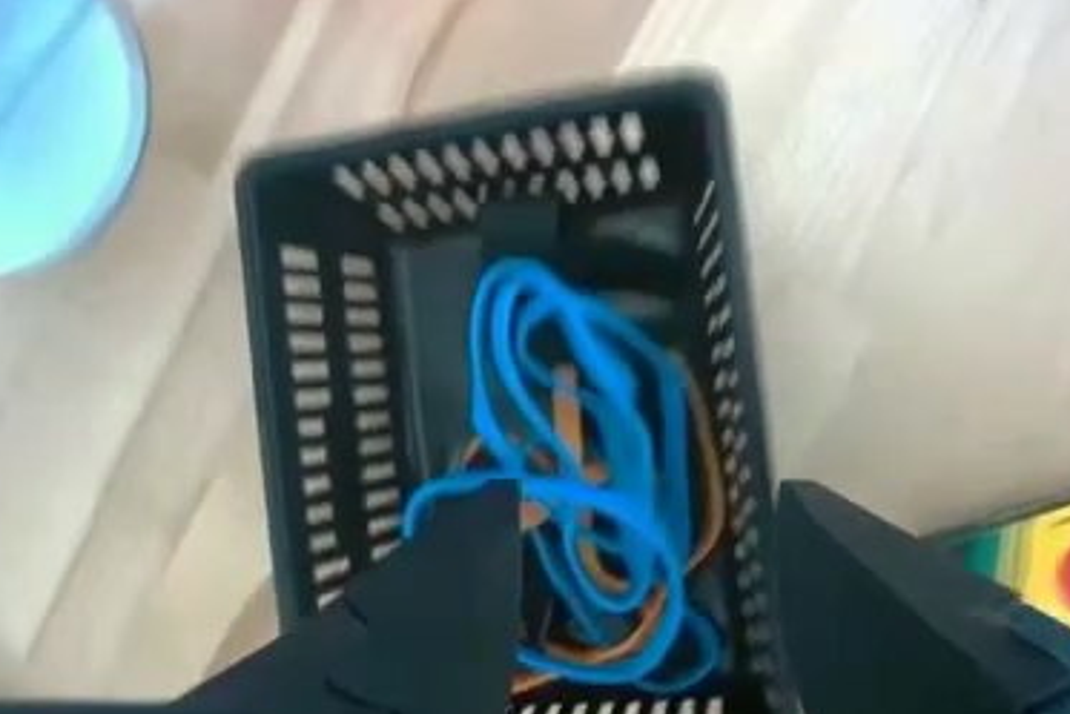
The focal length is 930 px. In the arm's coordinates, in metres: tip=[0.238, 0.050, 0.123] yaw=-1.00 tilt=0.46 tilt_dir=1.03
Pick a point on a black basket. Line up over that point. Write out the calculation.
Black basket: pixel (491, 210)
Going straight down, the gripper lands at: (709, 468)
Offset right in the image ≈ -0.051 m
Offset up in the image ≈ 0.063 m
Image right, in the arm's axes = (cos(yaw), sin(yaw)) = (cos(-1.00), sin(-1.00)) = (0.540, -0.841)
Image up, in the arm's axes = (-sin(yaw), cos(yaw)) = (0.841, 0.540)
Move = offset right * image right + offset up * image up = -0.051 * (0.540, -0.841) + 0.063 * (0.841, 0.540) = (0.025, 0.077) m
Target = tip + move = (0.238, 0.050) + (0.025, 0.077) = (0.263, 0.127) m
Length of the move = sqrt(0.025^2 + 0.077^2) = 0.081 m
Already lined up (within 0.02 m)? 0.081 >= 0.02, so no
